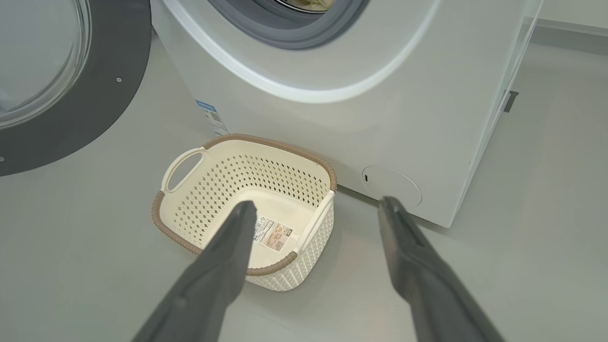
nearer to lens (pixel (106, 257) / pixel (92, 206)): Pixel (106, 257)
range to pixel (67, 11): 39.0 cm
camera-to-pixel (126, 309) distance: 55.1 cm
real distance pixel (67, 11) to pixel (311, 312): 53.4 cm
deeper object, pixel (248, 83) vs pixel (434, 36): Pixel (248, 83)
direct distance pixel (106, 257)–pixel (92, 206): 17.0 cm
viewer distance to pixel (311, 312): 48.2 cm
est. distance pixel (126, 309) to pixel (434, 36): 63.0 cm
